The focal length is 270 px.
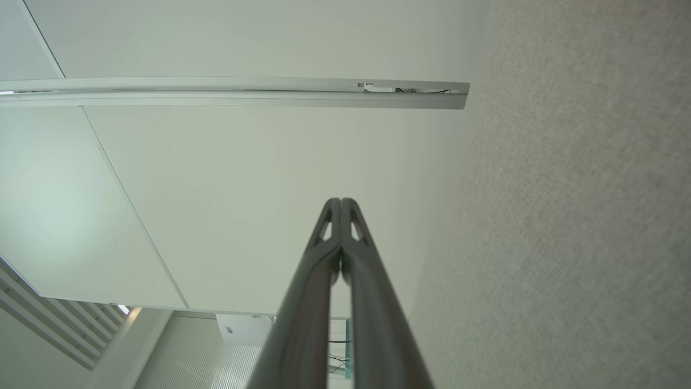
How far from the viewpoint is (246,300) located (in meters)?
1.147

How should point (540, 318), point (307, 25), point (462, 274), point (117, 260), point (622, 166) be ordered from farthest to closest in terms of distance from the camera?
point (117, 260) → point (307, 25) → point (462, 274) → point (540, 318) → point (622, 166)

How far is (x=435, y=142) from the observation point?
2.276 ft

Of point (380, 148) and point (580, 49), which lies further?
point (380, 148)

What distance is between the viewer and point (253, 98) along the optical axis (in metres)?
0.644

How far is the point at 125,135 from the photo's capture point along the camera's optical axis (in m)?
0.724

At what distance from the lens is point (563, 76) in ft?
0.563

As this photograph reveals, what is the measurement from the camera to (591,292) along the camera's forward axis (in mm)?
147

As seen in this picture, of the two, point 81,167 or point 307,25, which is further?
point 81,167

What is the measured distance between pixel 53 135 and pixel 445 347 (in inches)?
44.41

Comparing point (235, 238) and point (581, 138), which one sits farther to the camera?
point (235, 238)

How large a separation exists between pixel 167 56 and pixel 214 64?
114 millimetres

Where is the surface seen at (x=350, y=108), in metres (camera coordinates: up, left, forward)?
(0.206, -0.016, 0.659)

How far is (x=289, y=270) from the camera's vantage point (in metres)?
1.012

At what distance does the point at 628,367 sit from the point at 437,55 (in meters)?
0.599

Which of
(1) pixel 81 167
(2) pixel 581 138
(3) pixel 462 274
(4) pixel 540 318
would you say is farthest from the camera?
(1) pixel 81 167

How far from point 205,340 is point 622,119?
3395mm

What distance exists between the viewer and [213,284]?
108.8cm

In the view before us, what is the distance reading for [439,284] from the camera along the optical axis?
0.411m

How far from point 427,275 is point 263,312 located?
3.139 ft

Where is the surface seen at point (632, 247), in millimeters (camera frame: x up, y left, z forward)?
(-28, -144, 125)

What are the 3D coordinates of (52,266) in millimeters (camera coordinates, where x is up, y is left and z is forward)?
(-325, 1262, 1083)
